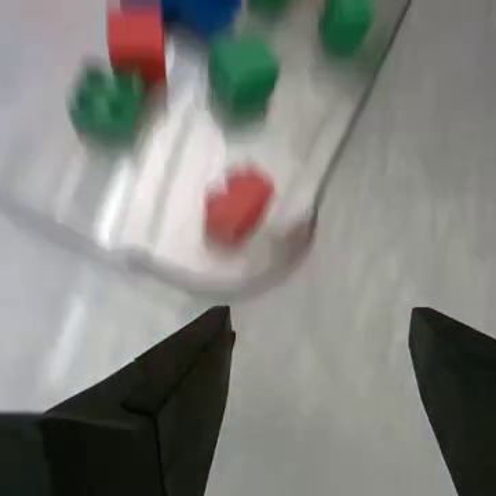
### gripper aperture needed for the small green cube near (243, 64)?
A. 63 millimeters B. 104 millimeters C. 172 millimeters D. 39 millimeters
D

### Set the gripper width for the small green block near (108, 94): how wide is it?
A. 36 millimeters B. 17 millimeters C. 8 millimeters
A

